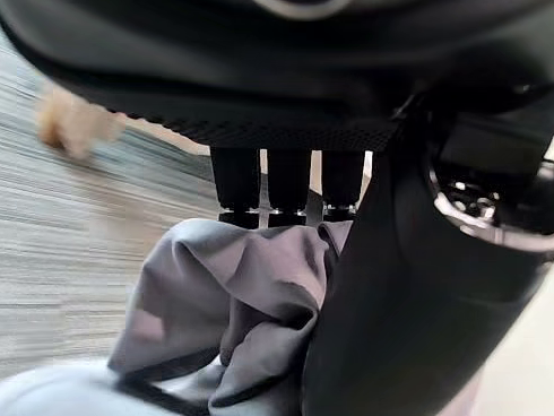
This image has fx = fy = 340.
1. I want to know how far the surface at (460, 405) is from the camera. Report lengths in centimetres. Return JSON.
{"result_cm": 9.5}
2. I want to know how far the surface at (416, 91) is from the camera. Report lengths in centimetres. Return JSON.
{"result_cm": 6.1}
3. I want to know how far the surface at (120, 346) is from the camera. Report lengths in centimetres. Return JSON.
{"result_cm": 12.8}
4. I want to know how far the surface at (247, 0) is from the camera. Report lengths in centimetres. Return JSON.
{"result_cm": 5.5}
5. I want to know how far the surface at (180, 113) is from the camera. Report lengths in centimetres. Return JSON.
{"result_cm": 7.6}
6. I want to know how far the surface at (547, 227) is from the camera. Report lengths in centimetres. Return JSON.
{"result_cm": 5.9}
